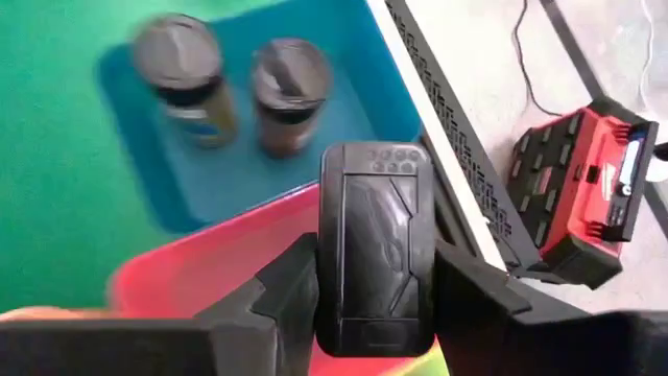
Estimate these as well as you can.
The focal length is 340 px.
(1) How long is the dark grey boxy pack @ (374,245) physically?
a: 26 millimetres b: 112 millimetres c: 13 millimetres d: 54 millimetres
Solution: d
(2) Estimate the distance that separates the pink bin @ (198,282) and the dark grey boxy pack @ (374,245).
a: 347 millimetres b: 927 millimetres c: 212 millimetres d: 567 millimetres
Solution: c
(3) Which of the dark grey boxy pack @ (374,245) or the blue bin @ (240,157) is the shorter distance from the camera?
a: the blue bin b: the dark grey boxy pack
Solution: b
